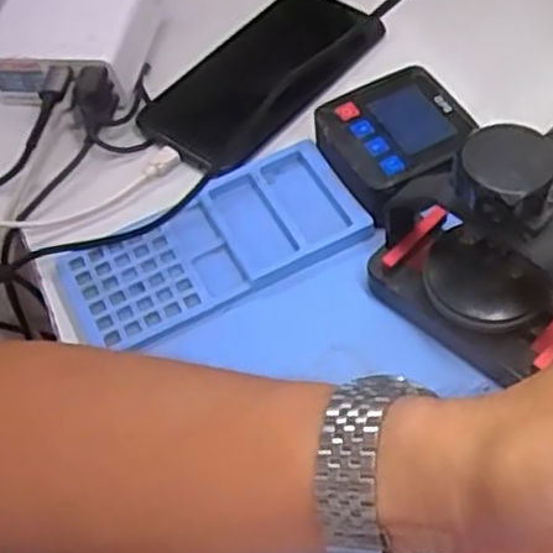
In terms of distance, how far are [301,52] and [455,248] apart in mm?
235

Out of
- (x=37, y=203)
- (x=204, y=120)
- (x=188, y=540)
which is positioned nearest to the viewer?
(x=188, y=540)

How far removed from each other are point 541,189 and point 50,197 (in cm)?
28.5

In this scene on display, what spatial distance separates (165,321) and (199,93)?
178 mm

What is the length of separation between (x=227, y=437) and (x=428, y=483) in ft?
0.241

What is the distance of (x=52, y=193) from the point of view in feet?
1.585

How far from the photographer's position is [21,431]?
1.023ft

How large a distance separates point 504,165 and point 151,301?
19.2cm

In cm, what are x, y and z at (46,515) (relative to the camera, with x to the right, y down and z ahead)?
(-8.4, 8.8, 31.5)

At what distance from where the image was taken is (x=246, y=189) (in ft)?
1.493

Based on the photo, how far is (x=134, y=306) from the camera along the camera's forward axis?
0.421 metres

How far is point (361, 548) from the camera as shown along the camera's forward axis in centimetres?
27.8

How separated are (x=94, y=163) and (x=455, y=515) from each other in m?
0.320

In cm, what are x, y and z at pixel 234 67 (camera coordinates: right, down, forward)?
(-2.6, -13.3, 54.4)

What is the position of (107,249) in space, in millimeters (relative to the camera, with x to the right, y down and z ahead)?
(-86, -14, 440)

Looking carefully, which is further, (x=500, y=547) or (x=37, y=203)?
(x=37, y=203)

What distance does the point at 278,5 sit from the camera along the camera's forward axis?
1.816 feet

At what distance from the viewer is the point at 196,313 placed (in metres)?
0.415

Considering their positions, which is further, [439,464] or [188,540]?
[188,540]

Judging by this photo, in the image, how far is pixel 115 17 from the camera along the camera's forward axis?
0.505 metres

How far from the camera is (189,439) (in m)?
0.295

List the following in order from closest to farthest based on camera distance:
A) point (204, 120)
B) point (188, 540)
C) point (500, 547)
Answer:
point (500, 547), point (188, 540), point (204, 120)
